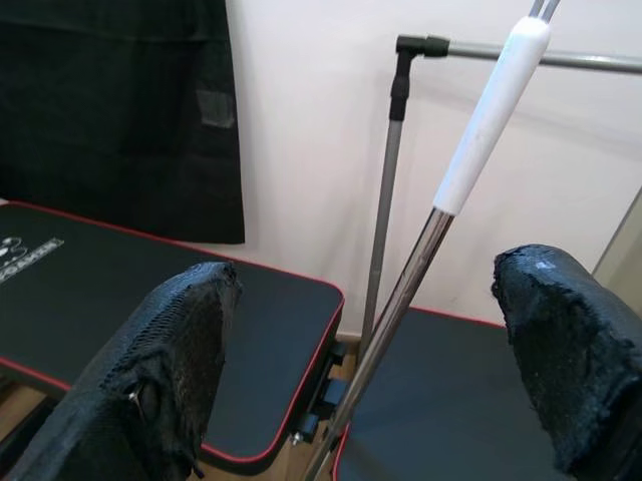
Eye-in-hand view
distance from camera to point (x=225, y=279): 9.5 cm.
more distant: point (x=337, y=147) or point (x=477, y=158): Point (x=337, y=147).
distance between point (x=225, y=279) and point (x=527, y=359): 6.8 cm.
line length point (x=520, y=89) to point (x=368, y=375): 25.6 cm.
